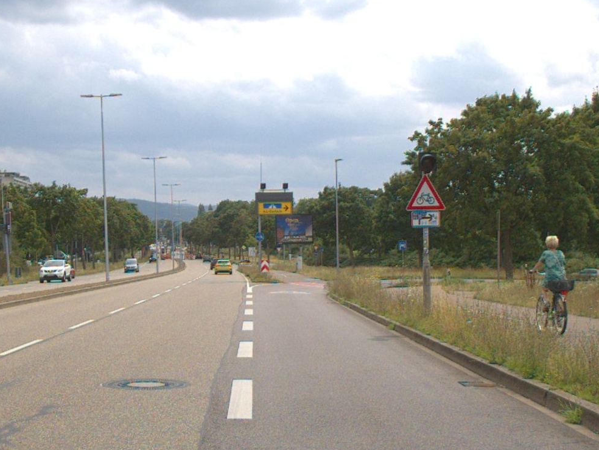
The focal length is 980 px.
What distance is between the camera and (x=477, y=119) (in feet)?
221

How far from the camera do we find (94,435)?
8292 millimetres

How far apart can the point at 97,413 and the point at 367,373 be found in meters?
4.76

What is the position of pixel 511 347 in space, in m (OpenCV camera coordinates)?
(2.79, 1.56, 13.24)

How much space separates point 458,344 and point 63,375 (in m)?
6.72

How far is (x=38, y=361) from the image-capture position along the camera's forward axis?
14375mm

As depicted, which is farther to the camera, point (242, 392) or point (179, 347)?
point (179, 347)

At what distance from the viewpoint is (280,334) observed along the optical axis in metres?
20.3

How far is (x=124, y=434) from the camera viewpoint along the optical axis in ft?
27.6

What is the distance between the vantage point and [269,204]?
224 feet

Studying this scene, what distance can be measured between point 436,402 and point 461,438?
7.38ft

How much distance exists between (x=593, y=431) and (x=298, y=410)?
9.21ft

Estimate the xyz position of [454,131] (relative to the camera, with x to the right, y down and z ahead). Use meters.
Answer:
(10.51, -6.07, 68.15)

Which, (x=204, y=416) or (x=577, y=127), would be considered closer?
(x=204, y=416)

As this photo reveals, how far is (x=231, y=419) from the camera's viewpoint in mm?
9233

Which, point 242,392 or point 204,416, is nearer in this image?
point 204,416

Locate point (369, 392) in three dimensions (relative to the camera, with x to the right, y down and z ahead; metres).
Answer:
(0.80, 1.83, 11.37)

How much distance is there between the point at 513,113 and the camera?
214 ft

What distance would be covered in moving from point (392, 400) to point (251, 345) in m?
6.89

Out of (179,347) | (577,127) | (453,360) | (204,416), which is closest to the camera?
(204,416)

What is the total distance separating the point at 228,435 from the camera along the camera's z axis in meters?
8.49

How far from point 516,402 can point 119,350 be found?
759cm

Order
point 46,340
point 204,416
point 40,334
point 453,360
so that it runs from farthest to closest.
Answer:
1. point 40,334
2. point 46,340
3. point 453,360
4. point 204,416
